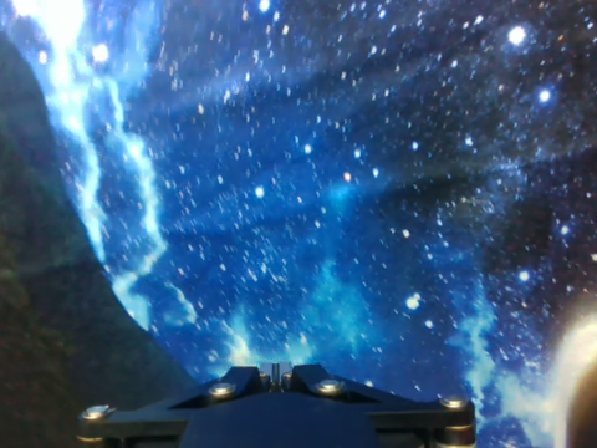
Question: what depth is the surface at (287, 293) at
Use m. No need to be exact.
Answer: 0.35

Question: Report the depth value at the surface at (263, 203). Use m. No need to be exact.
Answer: 0.33

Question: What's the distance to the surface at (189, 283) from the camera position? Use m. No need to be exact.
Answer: 0.35

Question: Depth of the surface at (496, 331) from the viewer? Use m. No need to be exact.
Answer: 0.35

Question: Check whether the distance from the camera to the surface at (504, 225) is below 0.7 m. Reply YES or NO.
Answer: YES.

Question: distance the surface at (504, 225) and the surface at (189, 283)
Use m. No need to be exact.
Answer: 0.19

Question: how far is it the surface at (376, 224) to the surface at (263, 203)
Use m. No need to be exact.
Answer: 0.07

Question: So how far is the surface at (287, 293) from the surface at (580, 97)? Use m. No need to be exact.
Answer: 0.20

